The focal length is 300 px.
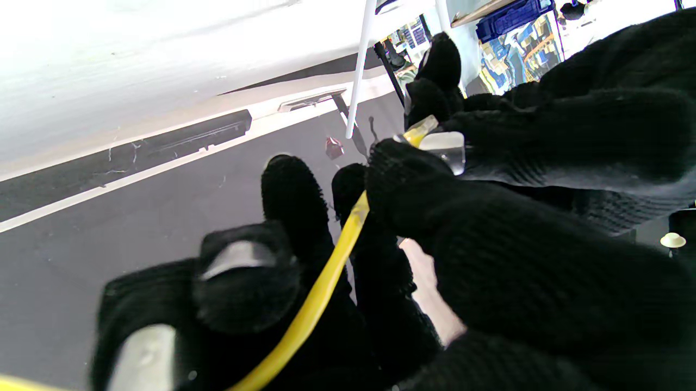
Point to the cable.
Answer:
(320, 288)

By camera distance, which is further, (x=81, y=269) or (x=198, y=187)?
(x=198, y=187)

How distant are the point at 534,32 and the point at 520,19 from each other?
60.9cm

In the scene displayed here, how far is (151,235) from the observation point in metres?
0.49

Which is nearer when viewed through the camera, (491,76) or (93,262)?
(93,262)

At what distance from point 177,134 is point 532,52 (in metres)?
2.88

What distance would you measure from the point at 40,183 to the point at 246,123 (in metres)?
0.34

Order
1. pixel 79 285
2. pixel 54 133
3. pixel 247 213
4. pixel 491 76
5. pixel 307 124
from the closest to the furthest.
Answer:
pixel 54 133 → pixel 79 285 → pixel 247 213 → pixel 307 124 → pixel 491 76

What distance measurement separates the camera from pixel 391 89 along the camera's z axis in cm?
102.4

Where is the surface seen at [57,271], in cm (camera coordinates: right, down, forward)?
(-40.7, 10.7, 41.6)

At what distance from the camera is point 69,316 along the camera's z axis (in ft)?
1.37

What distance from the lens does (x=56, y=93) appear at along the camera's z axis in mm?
260

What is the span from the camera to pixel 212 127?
0.57 meters

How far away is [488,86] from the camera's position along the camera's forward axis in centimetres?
192.5

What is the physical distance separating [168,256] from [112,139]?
0.673 ft

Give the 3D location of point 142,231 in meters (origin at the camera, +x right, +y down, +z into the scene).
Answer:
(-0.330, 0.057, 0.485)

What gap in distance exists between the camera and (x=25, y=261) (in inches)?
15.62

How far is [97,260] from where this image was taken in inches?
17.53
